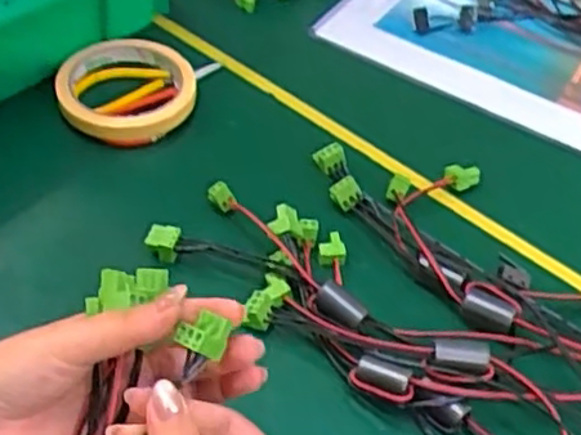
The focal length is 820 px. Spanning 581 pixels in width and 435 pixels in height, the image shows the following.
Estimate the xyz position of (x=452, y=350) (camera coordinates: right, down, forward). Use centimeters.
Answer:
(8.5, 7.0, 43.5)

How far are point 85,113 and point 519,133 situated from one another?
30.2 cm

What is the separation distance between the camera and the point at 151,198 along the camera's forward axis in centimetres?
52.9

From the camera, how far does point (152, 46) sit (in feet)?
1.979

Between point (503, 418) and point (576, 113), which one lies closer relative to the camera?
point (503, 418)

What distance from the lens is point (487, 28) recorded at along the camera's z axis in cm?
69.2

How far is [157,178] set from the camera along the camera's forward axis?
0.541 meters

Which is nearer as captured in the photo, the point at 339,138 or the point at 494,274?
the point at 494,274

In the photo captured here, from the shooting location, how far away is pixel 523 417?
42.5 cm

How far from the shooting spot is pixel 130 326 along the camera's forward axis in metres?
0.328

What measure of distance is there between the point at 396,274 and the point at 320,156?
0.104 metres

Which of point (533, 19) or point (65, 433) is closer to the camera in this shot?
point (65, 433)

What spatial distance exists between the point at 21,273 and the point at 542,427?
310mm

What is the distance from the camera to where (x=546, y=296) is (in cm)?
48.9

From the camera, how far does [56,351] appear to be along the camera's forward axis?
12.77 inches

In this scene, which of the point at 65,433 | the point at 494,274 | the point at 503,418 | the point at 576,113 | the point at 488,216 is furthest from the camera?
the point at 576,113

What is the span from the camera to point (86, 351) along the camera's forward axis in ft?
1.073

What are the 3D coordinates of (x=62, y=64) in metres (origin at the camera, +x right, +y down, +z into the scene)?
(-0.159, -0.107, 0.564)

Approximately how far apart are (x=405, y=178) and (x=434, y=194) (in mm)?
23

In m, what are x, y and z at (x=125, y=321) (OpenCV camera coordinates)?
(-0.067, 0.042, 0.328)

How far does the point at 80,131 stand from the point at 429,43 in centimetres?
31.3

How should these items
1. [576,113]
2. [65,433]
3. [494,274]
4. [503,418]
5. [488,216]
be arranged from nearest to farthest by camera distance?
[65,433] → [503,418] → [494,274] → [488,216] → [576,113]

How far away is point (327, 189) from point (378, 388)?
0.504 feet
